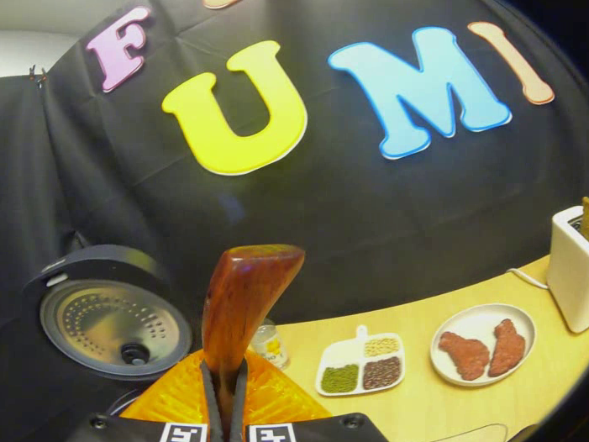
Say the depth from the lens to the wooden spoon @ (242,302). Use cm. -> Approx. 9.2 cm
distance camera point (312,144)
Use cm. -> Approx. 59.7 cm
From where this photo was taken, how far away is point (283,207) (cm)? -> Approx. 64.9 cm
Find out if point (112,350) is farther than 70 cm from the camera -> No
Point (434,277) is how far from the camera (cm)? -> Approx. 63.0 cm
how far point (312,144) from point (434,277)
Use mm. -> Approx. 492 mm
